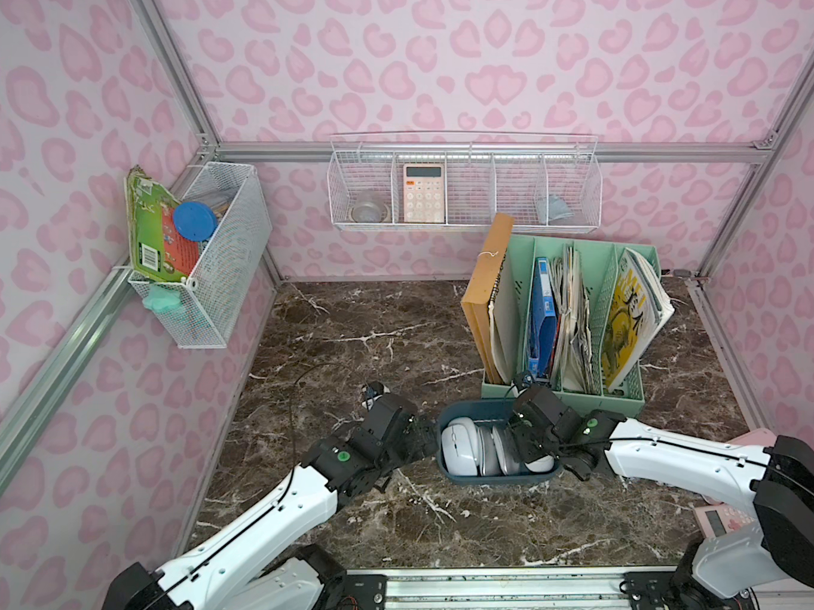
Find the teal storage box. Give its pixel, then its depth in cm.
(479, 408), 95.1 cm
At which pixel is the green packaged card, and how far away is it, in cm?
(158, 250), 70.7 cm
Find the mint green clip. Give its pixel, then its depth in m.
(161, 298), 0.642 m
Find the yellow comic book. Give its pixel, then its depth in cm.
(644, 303), 84.4 cm
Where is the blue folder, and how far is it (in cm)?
(542, 357), 97.4 cm
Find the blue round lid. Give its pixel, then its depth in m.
(194, 221), 0.761 m
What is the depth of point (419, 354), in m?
1.075
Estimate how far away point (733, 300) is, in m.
1.155
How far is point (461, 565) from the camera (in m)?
0.788
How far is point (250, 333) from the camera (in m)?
1.158
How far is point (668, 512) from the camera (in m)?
0.842
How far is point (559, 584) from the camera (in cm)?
76.9
